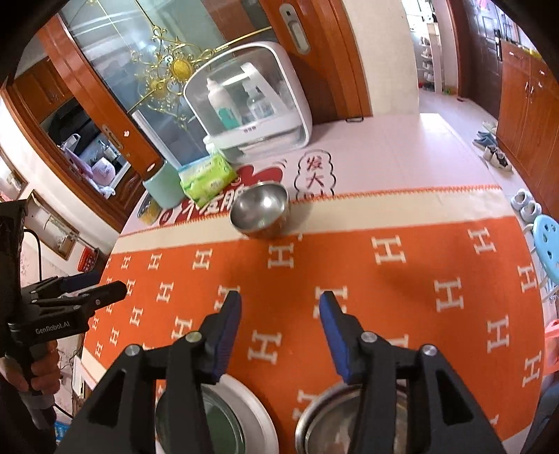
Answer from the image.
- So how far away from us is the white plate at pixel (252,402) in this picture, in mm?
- 221 millimetres
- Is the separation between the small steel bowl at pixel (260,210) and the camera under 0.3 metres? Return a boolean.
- False
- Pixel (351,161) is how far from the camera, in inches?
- 16 inches
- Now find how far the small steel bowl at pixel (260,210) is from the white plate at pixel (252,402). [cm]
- 31 centimetres
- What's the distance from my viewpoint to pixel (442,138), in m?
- 0.36 metres
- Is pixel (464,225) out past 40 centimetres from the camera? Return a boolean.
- False
